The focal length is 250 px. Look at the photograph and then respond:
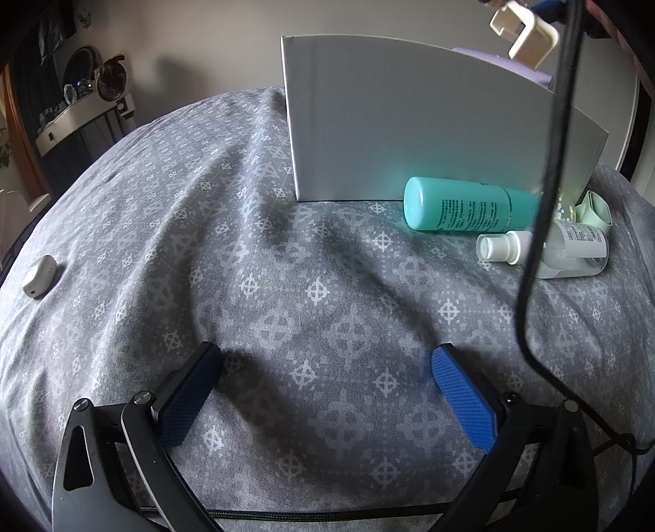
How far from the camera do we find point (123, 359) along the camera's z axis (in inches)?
3.74

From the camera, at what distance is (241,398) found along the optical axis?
0.102 m

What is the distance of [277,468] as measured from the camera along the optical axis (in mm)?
81

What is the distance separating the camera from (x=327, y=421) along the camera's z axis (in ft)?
0.313

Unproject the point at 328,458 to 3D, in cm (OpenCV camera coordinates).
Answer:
(0.1, 8.1, 8.5)

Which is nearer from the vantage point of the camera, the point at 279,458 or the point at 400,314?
the point at 279,458

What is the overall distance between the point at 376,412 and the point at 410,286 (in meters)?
0.070

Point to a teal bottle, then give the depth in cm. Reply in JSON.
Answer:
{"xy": [463, 205], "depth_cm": 13.7}

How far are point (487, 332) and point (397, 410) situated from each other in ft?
0.224

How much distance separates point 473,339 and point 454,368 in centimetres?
3.8

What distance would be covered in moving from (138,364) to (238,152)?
201 mm

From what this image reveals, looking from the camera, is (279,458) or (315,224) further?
(315,224)

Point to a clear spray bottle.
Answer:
(569, 250)

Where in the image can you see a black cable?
(545,205)

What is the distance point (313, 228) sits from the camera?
0.511ft

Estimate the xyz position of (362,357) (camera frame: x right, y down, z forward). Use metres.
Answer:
(0.016, 0.041, 0.111)

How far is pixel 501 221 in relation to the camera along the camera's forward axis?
14.3 cm

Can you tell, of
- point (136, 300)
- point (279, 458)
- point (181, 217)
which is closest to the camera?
point (279, 458)

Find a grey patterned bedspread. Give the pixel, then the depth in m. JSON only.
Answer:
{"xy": [287, 254], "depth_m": 0.144}

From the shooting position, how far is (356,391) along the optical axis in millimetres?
103

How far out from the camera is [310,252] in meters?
0.145
